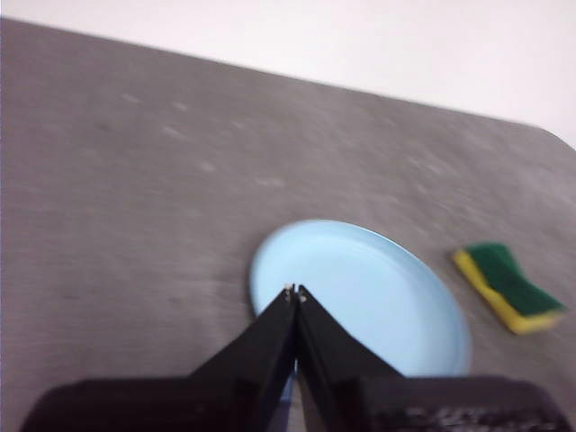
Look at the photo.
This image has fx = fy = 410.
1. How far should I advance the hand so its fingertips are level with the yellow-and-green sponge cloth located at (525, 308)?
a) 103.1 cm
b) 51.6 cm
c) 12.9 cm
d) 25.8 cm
d
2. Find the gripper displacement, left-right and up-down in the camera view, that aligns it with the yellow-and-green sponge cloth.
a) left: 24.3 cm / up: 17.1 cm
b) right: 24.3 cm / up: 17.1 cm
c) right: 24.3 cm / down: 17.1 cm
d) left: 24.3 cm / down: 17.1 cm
c
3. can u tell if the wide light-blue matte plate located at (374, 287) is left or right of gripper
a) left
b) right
b
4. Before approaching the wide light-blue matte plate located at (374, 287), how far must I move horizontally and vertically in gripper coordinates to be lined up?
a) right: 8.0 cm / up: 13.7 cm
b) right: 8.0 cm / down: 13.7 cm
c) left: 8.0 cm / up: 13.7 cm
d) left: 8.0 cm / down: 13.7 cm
b
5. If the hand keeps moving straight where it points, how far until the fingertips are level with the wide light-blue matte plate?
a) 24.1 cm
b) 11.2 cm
a
